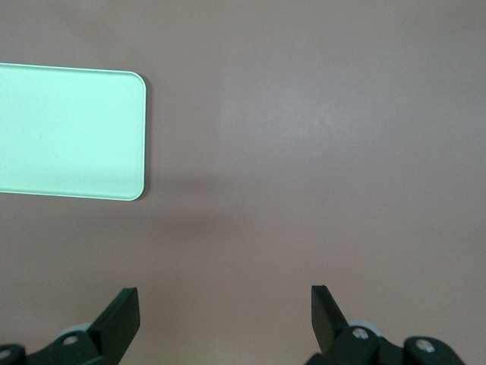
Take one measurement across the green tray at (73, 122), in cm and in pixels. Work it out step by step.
Physical size ≈ 26.6 cm
Edge pixels: (67, 195), (75, 69)
Size in pixels = √((75 - 67)² + (195 - 69)²) = 126 px
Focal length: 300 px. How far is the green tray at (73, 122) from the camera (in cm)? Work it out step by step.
Distance = focal length × physical size / size in pixels = 300 × 26.6 / 126 = 63.3 cm
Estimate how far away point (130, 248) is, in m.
0.651
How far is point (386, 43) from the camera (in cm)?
58.0
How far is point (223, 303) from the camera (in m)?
0.666
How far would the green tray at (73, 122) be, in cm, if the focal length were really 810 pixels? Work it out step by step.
Distance = focal length × physical size / size in pixels = 810 × 26.6 / 126 = 171.0 cm
